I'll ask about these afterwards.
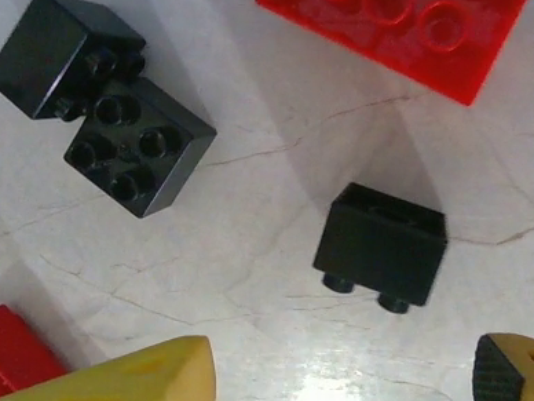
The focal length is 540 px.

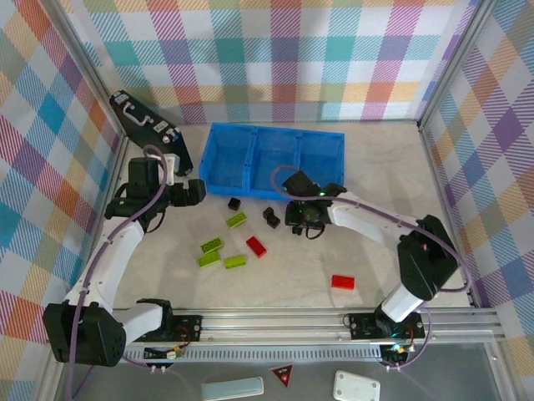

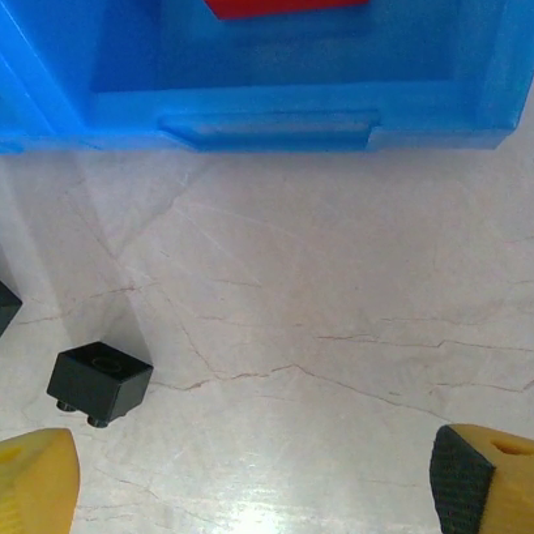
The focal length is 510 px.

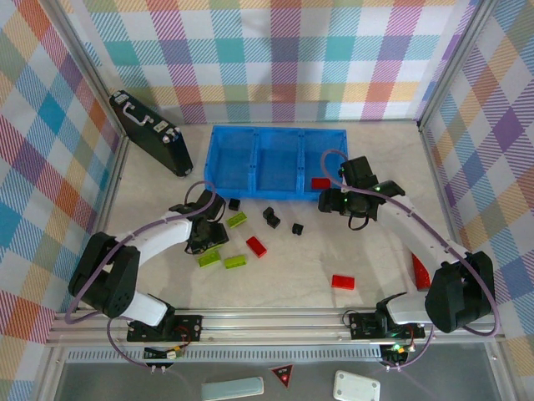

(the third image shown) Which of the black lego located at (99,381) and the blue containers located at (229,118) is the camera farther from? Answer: black lego
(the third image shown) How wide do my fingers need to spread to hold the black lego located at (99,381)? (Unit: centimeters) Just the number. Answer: 4.3
